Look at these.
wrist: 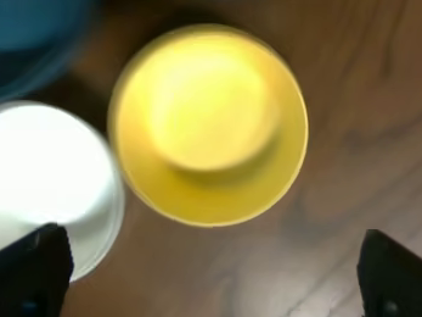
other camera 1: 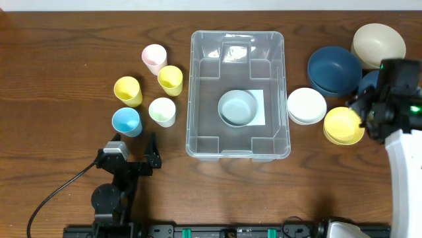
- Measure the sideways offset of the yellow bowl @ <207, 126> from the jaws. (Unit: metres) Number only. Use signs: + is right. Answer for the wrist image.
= -0.003
